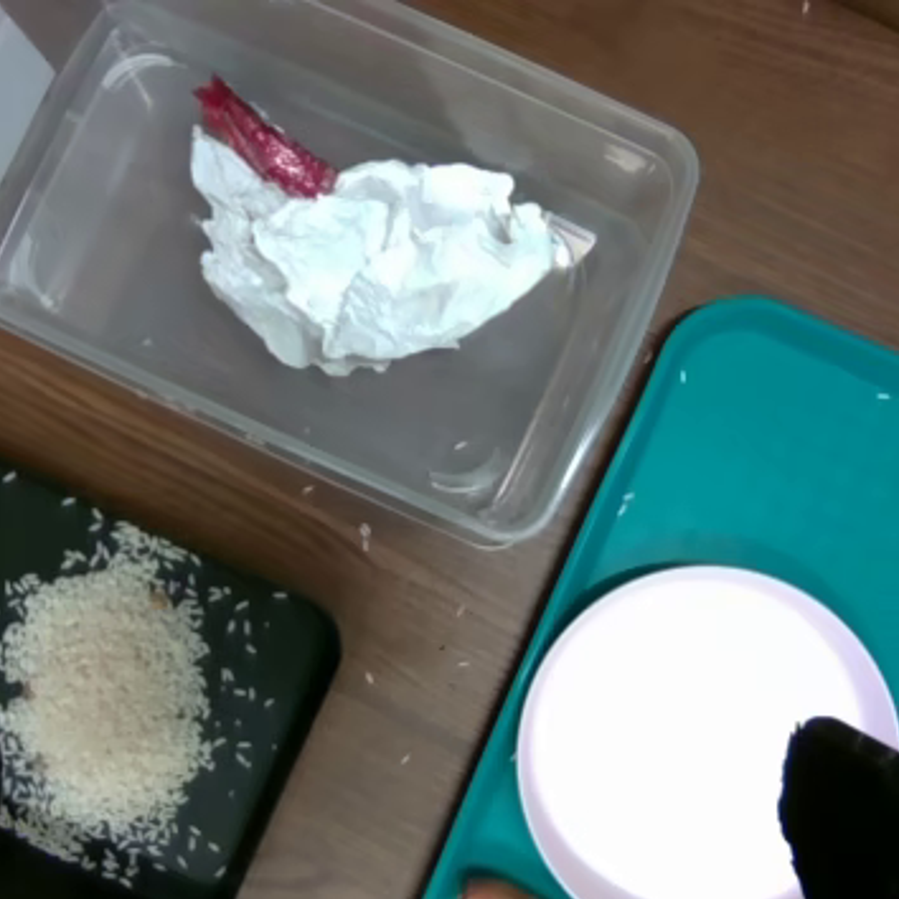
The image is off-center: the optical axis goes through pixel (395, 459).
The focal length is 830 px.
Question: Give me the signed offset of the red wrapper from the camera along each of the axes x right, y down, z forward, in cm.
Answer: [-5.4, -14.2, 39.2]

